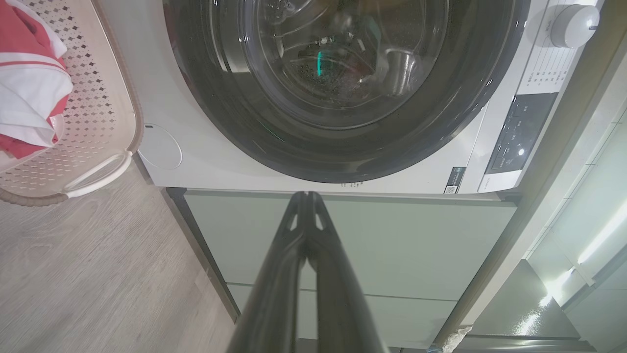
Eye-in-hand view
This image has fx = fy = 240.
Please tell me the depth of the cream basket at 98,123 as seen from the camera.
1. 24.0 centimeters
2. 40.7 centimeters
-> 2
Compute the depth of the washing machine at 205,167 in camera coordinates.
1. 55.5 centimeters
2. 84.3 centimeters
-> 1
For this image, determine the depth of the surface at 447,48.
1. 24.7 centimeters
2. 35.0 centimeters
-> 2
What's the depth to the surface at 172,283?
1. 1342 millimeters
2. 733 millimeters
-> 2
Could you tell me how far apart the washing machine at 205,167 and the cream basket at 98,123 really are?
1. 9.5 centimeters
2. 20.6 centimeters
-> 2
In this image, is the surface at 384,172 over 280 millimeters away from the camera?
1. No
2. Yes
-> 2
